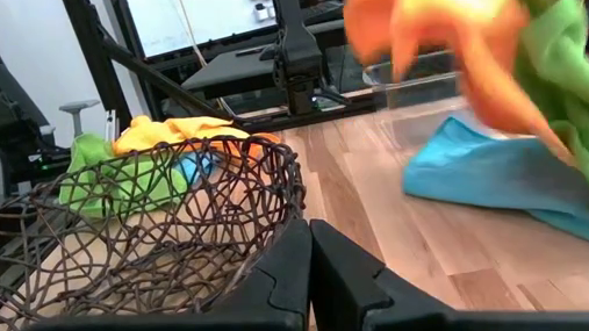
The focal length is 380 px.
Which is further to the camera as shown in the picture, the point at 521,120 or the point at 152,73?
the point at 152,73

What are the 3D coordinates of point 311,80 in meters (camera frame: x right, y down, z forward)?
(0.033, -0.163, 0.734)

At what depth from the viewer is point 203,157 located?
424mm

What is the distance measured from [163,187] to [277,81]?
350mm

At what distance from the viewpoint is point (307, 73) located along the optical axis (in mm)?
720

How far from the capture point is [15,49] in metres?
2.572

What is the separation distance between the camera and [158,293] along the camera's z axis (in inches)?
13.96

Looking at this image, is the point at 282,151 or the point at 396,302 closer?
the point at 396,302

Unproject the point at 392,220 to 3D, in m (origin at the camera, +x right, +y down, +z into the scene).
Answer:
(0.104, 0.059, 0.409)

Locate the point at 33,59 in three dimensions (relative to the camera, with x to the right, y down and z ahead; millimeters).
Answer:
(-1890, -764, 2638)

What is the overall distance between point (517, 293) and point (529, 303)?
1.2 centimetres

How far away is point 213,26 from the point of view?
3.040m

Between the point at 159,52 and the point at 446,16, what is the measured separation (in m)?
3.010

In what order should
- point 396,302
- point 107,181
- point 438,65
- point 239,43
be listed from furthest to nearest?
point 239,43 > point 438,65 > point 107,181 > point 396,302

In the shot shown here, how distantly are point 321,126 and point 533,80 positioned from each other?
438 mm

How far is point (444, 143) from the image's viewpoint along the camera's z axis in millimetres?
523

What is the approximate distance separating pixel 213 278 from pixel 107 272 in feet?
0.415

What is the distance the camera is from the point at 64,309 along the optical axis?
356 millimetres

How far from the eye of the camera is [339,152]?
0.602 meters

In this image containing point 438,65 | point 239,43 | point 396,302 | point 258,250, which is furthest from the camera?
point 239,43

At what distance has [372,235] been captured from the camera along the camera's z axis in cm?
39.2

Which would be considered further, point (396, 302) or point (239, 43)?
point (239, 43)

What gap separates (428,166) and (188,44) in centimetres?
290.5
